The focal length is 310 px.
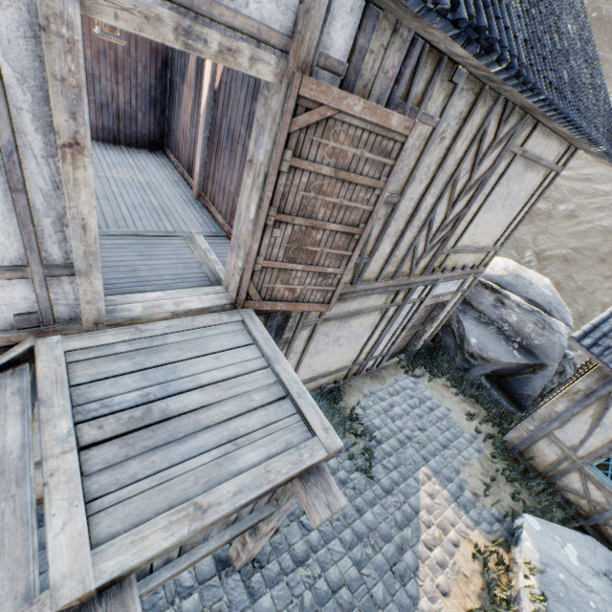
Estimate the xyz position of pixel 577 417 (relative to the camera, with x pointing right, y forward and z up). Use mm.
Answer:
(5419, 6117, -2227)

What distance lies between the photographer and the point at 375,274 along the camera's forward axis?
4801 millimetres

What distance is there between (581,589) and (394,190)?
6.93 m

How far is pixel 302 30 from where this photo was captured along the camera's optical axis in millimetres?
2049

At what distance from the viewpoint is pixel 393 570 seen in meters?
4.63

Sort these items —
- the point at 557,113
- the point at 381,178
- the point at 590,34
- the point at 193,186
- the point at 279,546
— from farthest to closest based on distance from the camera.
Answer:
the point at 590,34 > the point at 193,186 > the point at 279,546 > the point at 557,113 > the point at 381,178

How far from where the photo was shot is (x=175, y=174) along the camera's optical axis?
6.05m

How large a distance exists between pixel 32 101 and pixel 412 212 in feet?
12.9

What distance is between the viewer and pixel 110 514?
174cm

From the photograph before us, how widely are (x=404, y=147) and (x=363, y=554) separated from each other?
5.56 meters

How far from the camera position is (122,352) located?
101 inches

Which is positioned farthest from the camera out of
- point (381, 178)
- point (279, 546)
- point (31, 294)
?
point (279, 546)

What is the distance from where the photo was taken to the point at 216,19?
5.92 feet

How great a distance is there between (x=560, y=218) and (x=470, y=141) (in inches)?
1583

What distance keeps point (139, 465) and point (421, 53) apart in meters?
3.92

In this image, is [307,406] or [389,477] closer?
[307,406]

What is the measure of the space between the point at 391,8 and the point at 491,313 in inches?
332

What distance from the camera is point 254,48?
2002 millimetres

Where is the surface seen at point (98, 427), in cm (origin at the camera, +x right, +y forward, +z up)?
(-140, 206, -82)

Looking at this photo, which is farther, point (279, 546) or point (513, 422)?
point (513, 422)

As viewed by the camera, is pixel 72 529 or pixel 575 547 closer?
pixel 72 529

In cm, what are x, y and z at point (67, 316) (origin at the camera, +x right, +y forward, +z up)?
(-197, 252, -8)

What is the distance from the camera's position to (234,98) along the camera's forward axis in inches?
162
